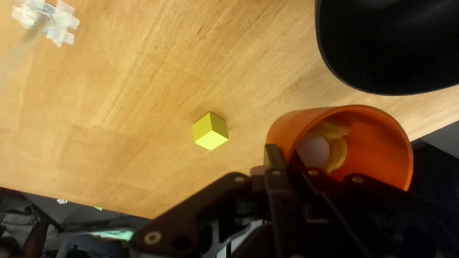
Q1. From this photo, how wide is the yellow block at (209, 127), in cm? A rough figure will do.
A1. That'd be about 5cm.

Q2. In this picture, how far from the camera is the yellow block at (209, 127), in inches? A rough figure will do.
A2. The yellow block at (209, 127) sits about 13in away.

